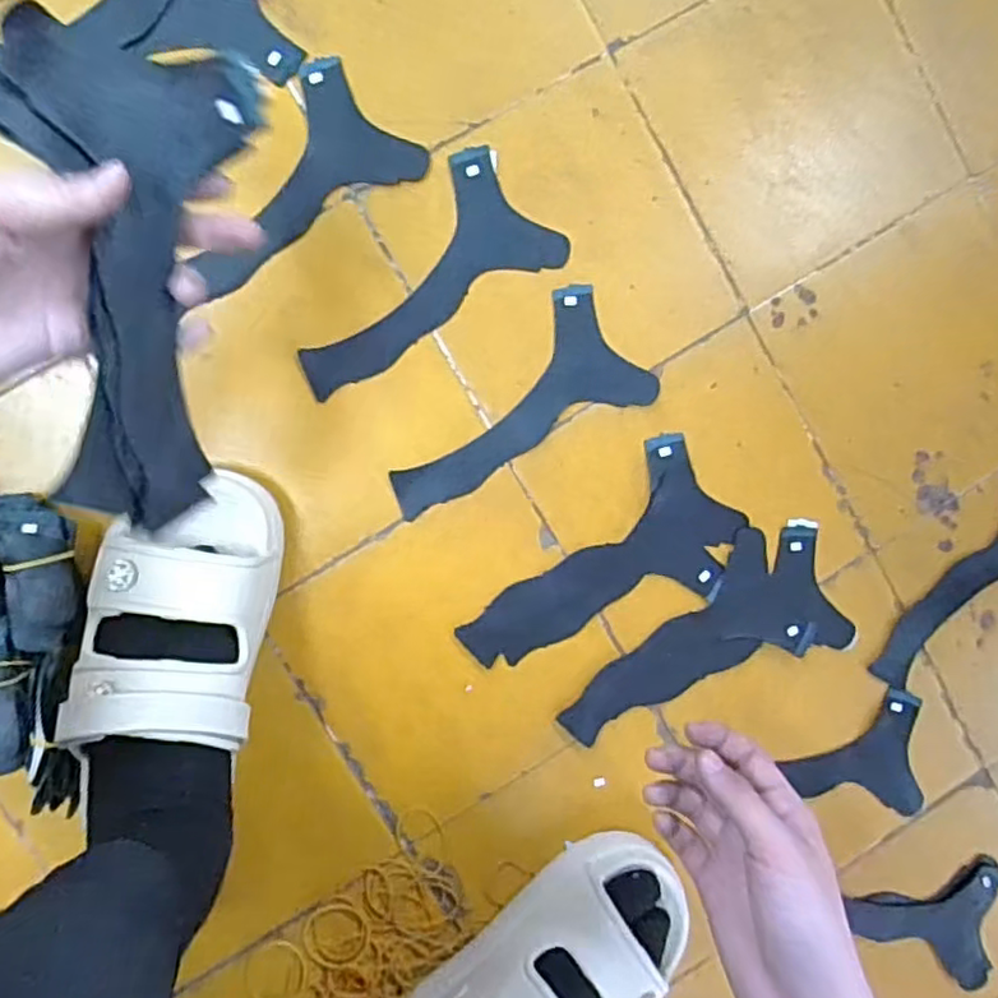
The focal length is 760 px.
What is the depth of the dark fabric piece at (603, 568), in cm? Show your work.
Opposite edges: (467, 650), (684, 437)
Physical size ≈ 21.6 cm
Apparent size = √((684 - 467)² + (650 - 437)²) = 304 px
Distance = focal length × physical size / apparent size = 760 × 21.6 / 304 = 54.0 cm
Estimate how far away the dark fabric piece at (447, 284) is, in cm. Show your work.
Opposite edges: (307, 381), (561, 233)
Physical size ≈ 19.9 cm
Apparent size = √((561 - 307)² + (381 - 233)²) = 294 px
Distance = focal length × physical size / apparent size = 760 × 19.9 / 294 = 51.4 cm
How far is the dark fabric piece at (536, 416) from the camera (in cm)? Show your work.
Opposite edges: (397, 501), (654, 374)
Physical size ≈ 19.8 cm
Apparent size = √((654 - 397)² + (501 - 374)²) = 287 px
Distance = focal length × physical size / apparent size = 760 × 19.8 / 287 = 52.4 cm
